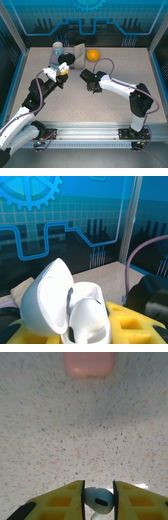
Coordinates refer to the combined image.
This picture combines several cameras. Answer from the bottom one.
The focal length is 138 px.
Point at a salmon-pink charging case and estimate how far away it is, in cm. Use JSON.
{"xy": [89, 363], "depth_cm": 15.3}
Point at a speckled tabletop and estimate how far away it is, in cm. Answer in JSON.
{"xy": [90, 432], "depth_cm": 18.1}
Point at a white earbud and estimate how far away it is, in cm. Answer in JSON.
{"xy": [98, 500], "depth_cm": 8.2}
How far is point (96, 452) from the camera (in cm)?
18.3
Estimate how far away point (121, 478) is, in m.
0.185
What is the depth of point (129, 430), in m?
0.178
